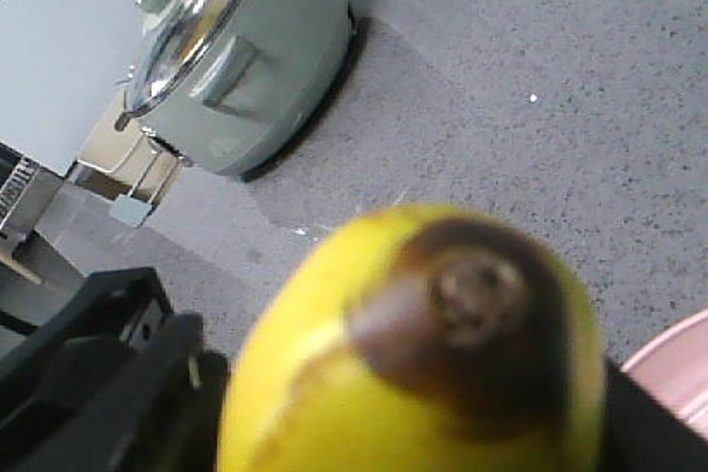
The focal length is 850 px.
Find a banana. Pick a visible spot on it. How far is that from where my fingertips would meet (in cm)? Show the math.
Where the fingertips would meet: at (369, 373), depth ≈ 11.7 cm
Banana: at (412, 422), depth ≈ 6.7 cm
Ahead = object depth − fingertip depth = 6.7 − 11.7 = -5.0 cm
Right of the fingertips ≈ 0.2 cm
Down from the fingertips ≈ -1.0 cm
Total distance = √(ahead² + right² + down²) = √((-5.0)² + 0.2² + (-1.0)²) = 5.1 cm
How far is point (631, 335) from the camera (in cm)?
39.7
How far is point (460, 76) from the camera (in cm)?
66.7
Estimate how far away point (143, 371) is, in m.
0.092
